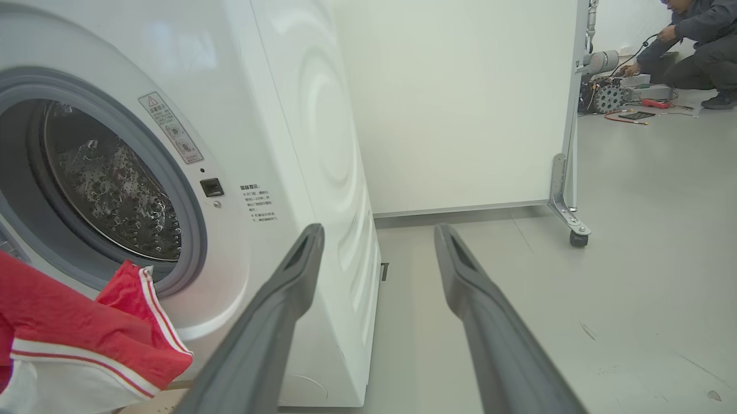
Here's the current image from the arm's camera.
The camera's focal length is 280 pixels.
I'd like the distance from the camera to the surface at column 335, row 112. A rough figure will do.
The range from the camera to the surface at column 335, row 112 is 0.52m.
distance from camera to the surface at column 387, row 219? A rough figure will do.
The camera is separated from the surface at column 387, row 219 by 1.16m.
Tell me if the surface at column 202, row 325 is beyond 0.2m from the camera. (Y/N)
Y.
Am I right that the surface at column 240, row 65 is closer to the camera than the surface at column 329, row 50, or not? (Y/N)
Y.
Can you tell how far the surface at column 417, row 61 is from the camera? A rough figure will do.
The photo places the surface at column 417, row 61 at a depth of 0.75m.
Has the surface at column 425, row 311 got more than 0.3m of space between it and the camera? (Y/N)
Y.
